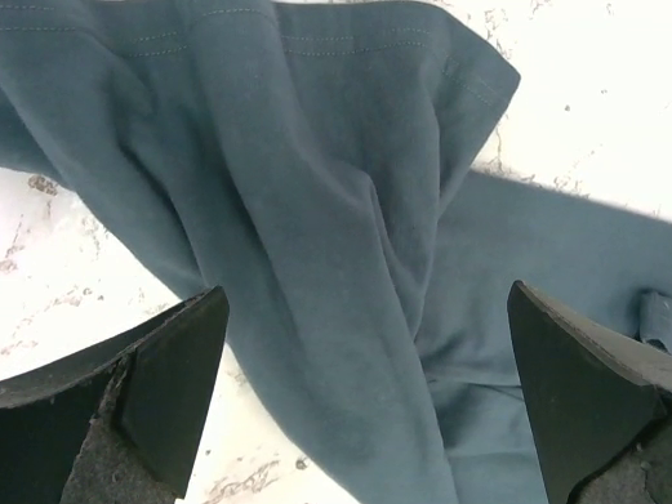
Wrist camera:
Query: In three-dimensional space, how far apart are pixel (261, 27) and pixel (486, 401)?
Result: I get 7.6 in.
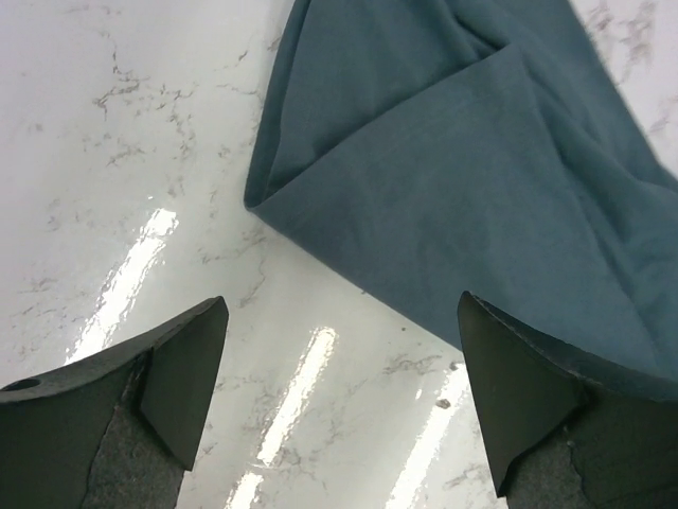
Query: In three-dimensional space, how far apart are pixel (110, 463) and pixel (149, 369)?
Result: I get 0.8 in.
